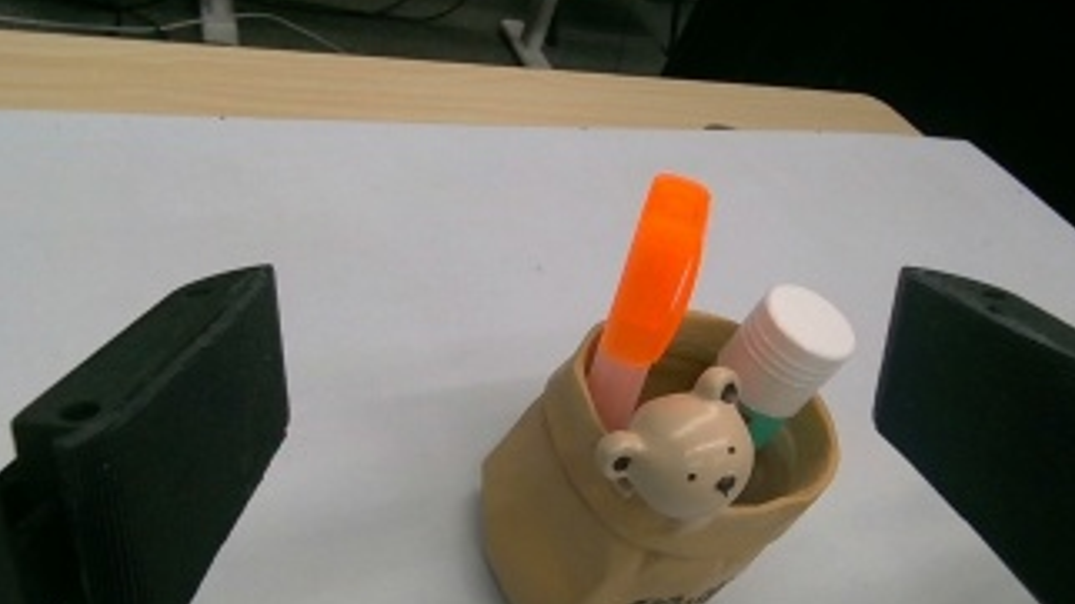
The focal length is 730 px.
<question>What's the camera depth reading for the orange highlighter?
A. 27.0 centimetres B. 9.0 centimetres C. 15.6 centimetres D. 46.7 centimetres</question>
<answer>C.</answer>
